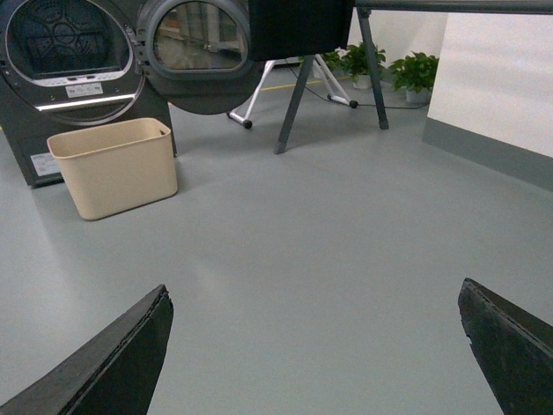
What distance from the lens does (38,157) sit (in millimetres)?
1282

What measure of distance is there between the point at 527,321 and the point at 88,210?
125.7 centimetres

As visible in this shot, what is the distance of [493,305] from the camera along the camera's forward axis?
0.085 meters

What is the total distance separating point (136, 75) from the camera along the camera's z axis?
1.334 metres

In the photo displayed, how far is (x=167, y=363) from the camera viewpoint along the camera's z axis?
3.37 inches

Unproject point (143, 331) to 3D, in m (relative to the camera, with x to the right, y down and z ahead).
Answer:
(-0.032, 0.029, 0.082)

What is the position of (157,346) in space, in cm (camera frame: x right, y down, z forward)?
(-2.8, 3.2, 8.0)

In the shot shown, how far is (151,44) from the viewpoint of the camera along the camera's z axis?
1.269m

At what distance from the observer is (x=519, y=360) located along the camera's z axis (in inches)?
2.99

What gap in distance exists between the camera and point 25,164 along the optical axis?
50.02 inches

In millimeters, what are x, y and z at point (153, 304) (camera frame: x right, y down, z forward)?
(-31, 25, 89)

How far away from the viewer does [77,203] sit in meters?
1.146

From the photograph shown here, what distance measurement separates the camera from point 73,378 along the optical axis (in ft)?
0.214

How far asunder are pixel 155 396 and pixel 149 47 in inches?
55.54
